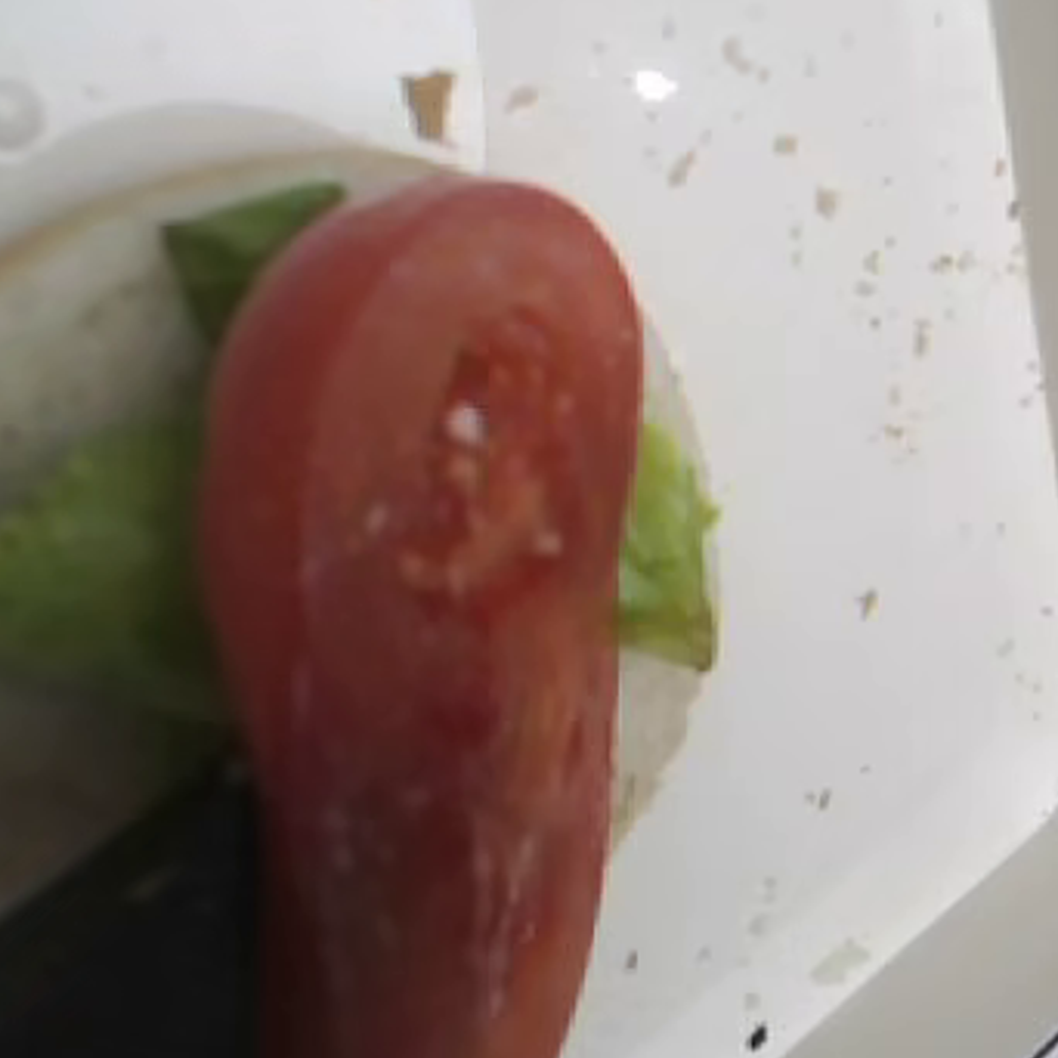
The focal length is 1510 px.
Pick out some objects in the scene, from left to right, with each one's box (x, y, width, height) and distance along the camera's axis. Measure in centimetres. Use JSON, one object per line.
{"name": "green lettuce leaf", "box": [161, 183, 185, 160], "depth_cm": 12.5}
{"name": "green lettuce leaf", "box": [619, 421, 99, 250], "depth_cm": 16.5}

